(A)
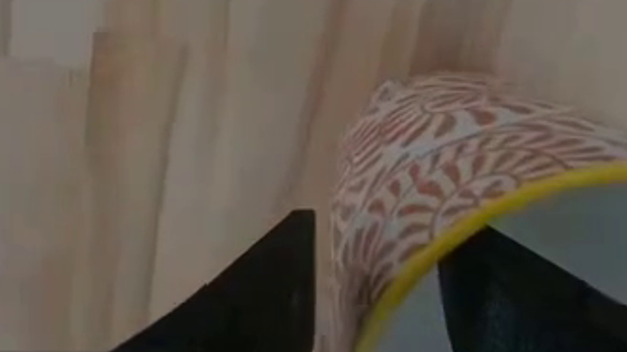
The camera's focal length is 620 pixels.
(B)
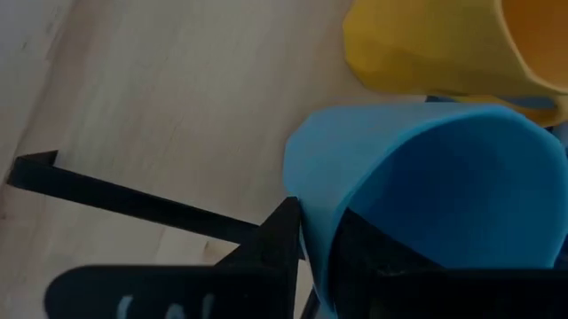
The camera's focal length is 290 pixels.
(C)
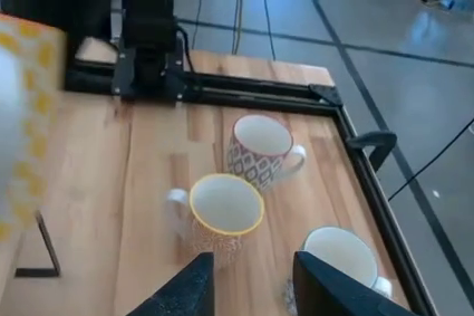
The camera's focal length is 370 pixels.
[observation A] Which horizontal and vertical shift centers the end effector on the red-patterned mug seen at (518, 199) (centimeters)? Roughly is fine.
Right by 2 cm, up by 1 cm
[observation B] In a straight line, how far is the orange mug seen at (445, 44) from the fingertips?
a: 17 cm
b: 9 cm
b
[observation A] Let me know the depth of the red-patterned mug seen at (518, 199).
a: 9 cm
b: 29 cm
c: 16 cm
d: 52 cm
a
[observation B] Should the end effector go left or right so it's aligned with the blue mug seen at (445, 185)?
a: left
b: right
b
